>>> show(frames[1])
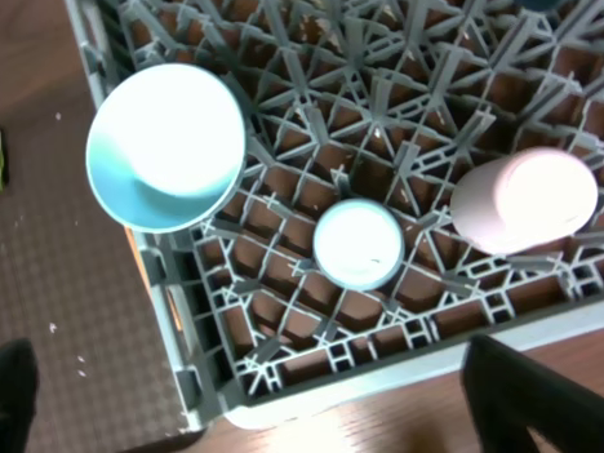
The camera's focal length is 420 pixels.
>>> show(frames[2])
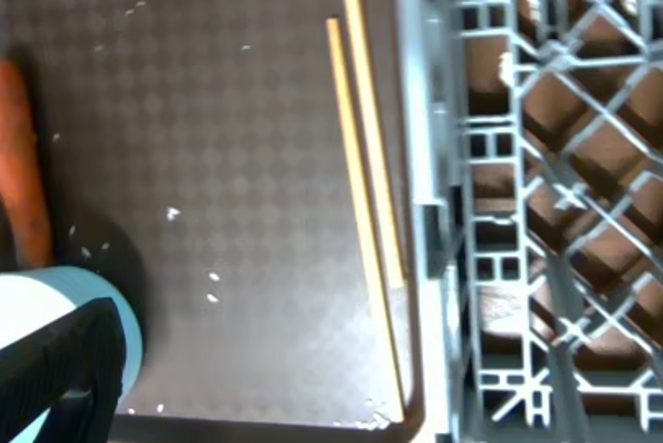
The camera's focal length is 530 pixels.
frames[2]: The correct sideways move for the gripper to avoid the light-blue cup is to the right.
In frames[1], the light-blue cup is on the left.
